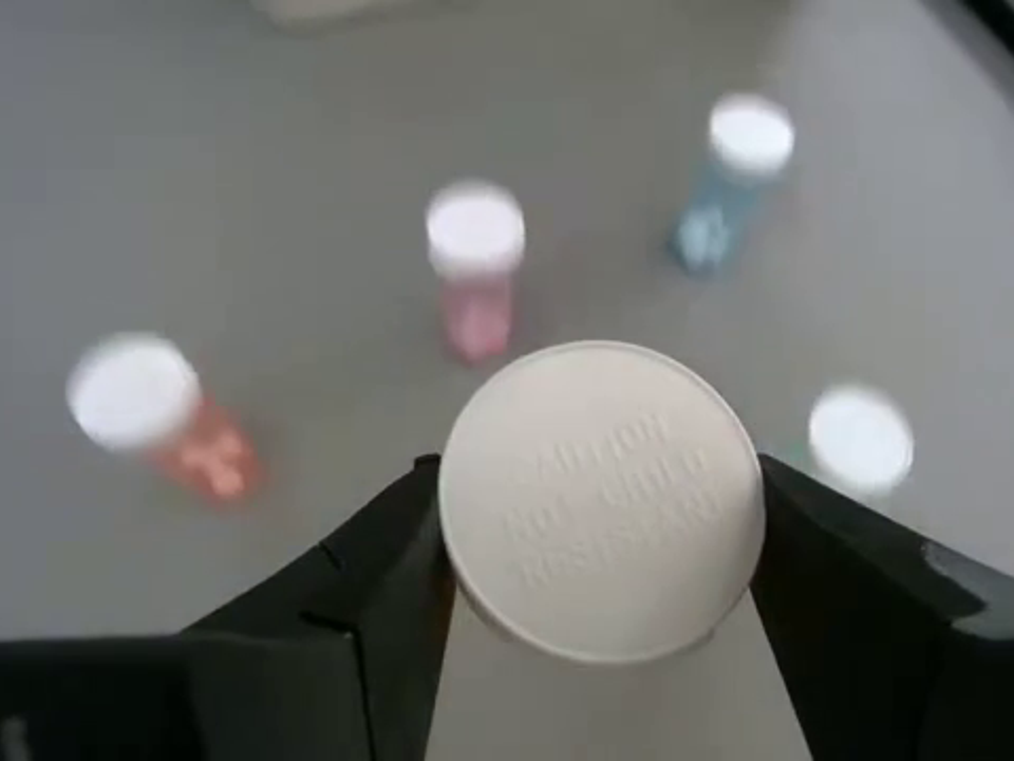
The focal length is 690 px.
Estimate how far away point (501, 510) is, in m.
0.091
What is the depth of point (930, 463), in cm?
22.8
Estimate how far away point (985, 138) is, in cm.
30.3
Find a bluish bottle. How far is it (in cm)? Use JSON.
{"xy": [748, 119], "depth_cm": 20.7}
